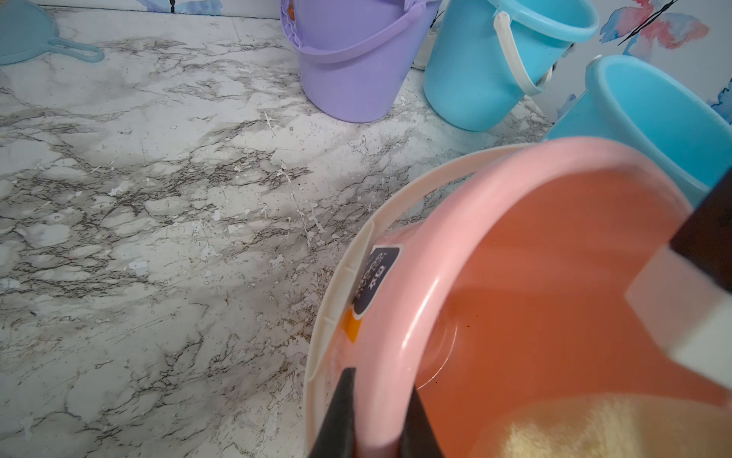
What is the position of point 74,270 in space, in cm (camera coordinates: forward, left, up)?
(23.5, 27.1, -3.1)

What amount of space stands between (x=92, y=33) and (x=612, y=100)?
0.639 metres

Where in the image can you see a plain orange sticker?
(353, 327)

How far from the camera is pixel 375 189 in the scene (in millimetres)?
362

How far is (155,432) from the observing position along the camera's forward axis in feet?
0.669

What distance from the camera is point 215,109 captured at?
1.149 feet

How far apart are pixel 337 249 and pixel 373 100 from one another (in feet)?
0.701

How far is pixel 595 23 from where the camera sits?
0.336 meters

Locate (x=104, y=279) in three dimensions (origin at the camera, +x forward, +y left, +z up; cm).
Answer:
(23.8, 24.6, -4.0)

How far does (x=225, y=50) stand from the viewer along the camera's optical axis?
40.4 centimetres

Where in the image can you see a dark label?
[376, 278]

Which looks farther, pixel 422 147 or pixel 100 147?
pixel 422 147

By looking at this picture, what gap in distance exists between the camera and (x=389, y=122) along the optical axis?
429 mm

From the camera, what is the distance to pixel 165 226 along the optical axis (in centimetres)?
27.1

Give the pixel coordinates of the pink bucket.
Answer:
(456, 190)

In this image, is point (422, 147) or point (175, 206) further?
point (422, 147)

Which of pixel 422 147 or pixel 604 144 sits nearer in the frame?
pixel 604 144

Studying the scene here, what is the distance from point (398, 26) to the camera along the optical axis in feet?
0.896

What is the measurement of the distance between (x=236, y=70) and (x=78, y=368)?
383mm

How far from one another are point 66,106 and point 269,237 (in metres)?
0.278
